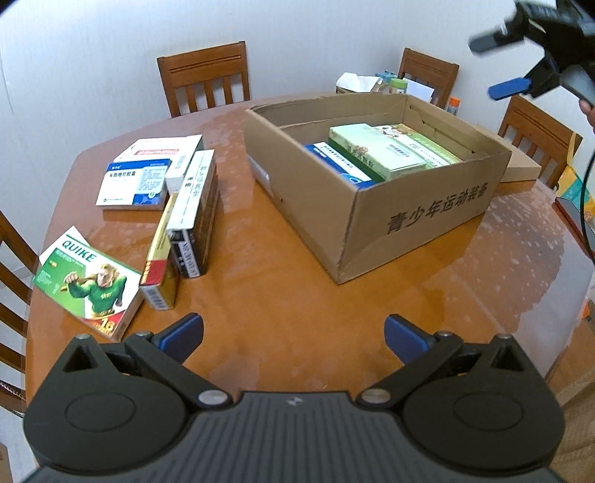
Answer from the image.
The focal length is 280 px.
Query: please estimate depth for the black-white pack
Result: 0.244 metres.
Query: Tell me the distance from the camera to the surface at (291, 258).
Result: 0.287 metres.
Query: Where in the image can you see the open cardboard box?
Result: (428, 207)
Query: The wooden table at (290, 274) closer than 0.13 metres to the lens?
Result: No.
